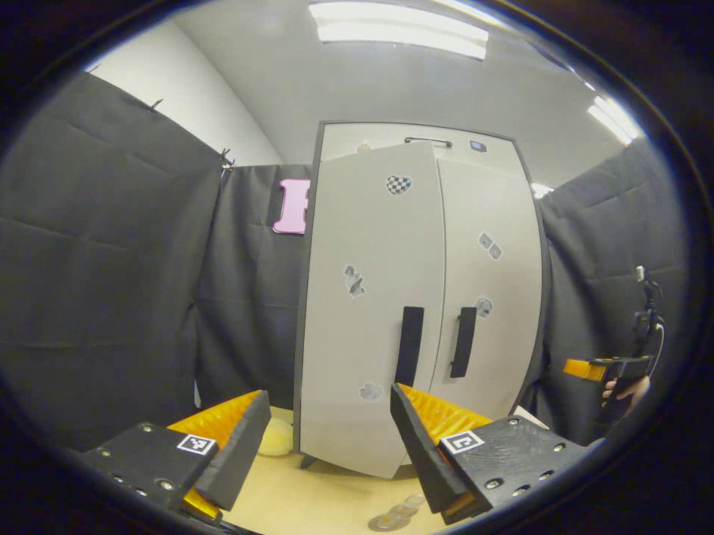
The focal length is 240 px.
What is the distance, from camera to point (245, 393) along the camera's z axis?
0.863 meters

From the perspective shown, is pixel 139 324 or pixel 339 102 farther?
pixel 339 102

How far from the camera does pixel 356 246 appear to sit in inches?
18.27

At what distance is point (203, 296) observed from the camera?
92.1cm

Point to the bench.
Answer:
[314,501]

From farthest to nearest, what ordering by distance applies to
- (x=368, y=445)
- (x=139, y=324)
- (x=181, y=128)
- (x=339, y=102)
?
(x=339, y=102), (x=181, y=128), (x=139, y=324), (x=368, y=445)

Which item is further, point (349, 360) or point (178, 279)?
point (178, 279)

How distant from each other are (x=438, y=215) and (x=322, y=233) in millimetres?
241

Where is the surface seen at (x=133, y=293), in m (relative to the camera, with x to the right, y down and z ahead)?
(-0.812, 0.106, 0.579)

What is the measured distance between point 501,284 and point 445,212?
194 millimetres

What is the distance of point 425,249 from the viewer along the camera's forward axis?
0.428m

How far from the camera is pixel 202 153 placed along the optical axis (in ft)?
3.112

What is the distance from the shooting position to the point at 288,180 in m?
1.141

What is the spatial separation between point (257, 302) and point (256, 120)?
2.307 meters

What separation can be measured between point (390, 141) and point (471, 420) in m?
0.590

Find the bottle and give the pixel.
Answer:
(394, 514)

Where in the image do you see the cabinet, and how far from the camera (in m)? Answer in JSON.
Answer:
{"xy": [422, 297], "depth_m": 0.414}

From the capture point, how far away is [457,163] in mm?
446

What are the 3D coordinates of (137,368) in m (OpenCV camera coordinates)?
(-0.804, 0.438, 0.517)

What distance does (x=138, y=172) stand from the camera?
22.54 inches
